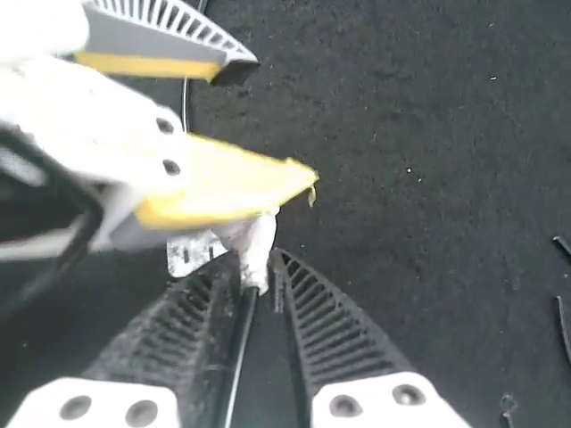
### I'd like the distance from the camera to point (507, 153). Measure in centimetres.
25.4

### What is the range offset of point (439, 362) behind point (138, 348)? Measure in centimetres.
14.2

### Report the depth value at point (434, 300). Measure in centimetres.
23.1

